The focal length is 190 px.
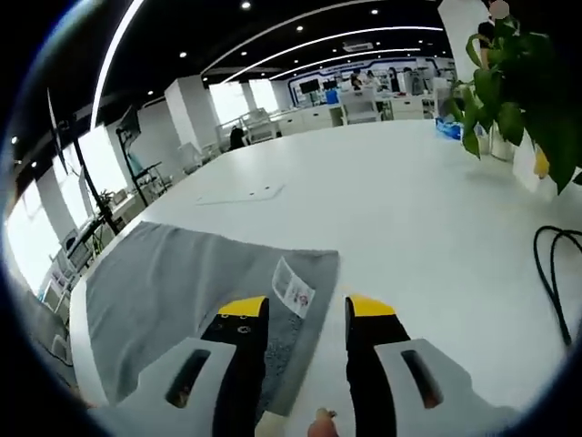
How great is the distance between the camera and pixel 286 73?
5415 mm

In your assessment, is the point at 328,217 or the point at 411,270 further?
the point at 328,217

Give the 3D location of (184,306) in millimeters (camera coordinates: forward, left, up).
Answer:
(175, 137, -110)

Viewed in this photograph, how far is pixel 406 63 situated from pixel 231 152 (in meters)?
6.751

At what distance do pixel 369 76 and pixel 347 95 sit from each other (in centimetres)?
369.2

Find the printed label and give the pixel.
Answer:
[292,291]

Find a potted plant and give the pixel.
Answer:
[514, 82]

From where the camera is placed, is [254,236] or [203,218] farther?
[203,218]

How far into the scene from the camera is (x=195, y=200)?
486 millimetres

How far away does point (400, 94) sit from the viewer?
1892 millimetres

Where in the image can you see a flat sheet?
[241, 193]

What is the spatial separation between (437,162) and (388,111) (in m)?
2.269

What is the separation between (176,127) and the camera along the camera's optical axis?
3632 millimetres

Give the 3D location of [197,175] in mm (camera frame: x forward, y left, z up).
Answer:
(810, 493, 175)

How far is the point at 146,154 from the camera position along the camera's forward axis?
10.987ft

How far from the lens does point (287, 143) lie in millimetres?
741

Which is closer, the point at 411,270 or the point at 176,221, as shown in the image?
the point at 411,270

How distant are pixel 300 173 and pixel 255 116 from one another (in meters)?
2.714

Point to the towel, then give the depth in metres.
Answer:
(172, 291), 0.198 metres

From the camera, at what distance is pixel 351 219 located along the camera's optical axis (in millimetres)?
234

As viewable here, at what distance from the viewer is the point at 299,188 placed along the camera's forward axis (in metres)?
0.351
